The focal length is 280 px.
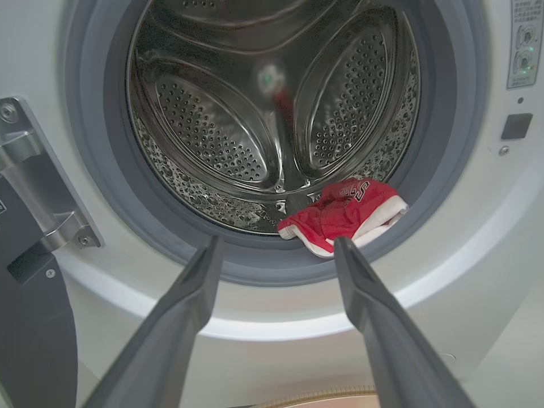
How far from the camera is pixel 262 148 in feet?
1.915

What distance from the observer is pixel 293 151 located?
0.590m

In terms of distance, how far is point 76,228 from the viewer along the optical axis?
255mm

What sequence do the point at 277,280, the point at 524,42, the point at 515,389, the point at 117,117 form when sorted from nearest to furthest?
the point at 524,42 < the point at 117,117 < the point at 277,280 < the point at 515,389

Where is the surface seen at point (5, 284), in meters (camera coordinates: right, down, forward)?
(-0.187, 0.056, 0.191)

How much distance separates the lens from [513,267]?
0.304 meters

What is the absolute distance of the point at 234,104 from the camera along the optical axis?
530 mm

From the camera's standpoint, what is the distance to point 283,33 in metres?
0.457

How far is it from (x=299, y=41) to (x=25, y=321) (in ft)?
1.648

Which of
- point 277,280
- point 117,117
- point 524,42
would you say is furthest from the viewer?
point 277,280

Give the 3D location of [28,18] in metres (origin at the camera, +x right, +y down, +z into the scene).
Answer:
(-0.157, -0.120, 0.180)

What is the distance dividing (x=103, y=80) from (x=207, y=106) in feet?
1.115

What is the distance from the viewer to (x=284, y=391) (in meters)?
0.367

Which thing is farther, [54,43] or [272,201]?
[272,201]

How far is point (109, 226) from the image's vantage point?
274 mm

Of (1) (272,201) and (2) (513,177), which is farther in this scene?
(1) (272,201)

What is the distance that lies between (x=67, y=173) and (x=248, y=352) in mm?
297

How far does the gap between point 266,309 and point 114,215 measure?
19.8cm

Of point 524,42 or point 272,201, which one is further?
point 272,201

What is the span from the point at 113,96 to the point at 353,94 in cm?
43.5

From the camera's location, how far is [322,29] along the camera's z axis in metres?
0.461

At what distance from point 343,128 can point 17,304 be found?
0.550m

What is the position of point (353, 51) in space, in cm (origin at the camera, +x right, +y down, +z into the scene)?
(14.6, -27.1, 49.5)
